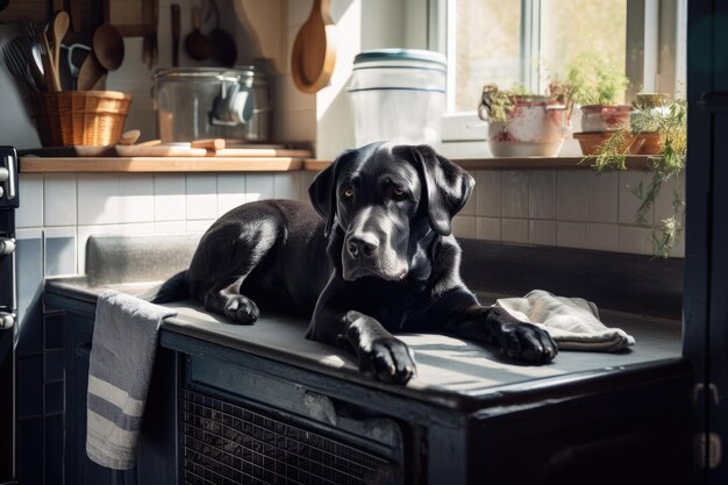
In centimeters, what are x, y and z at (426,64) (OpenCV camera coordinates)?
(16, -45, 245)

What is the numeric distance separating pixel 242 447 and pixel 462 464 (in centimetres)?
61

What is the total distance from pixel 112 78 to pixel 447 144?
949mm

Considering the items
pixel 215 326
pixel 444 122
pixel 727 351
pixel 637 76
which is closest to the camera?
pixel 727 351

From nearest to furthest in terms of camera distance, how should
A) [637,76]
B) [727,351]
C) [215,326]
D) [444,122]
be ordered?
[727,351]
[215,326]
[637,76]
[444,122]

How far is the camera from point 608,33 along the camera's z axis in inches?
88.9

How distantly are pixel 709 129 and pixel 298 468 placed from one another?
830 millimetres

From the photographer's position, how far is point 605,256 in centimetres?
198

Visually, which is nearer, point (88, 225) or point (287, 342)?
point (287, 342)

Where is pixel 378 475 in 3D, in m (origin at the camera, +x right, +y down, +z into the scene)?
(0.02, 0.33, 1.39)

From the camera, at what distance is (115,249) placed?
94.7 inches

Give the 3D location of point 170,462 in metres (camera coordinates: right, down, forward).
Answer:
(-0.39, 0.44, 1.96)

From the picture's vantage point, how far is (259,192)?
2.67 meters

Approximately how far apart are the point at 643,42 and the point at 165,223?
125 cm

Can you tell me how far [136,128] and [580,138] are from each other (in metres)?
1.33

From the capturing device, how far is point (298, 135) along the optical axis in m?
2.77

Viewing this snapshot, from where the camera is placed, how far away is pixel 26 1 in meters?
2.55

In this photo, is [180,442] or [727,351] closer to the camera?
[727,351]

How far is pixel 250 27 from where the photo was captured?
2.72 metres

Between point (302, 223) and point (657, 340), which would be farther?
point (302, 223)

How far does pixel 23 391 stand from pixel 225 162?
755 mm

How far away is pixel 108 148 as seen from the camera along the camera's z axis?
7.87 ft

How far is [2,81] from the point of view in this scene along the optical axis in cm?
252
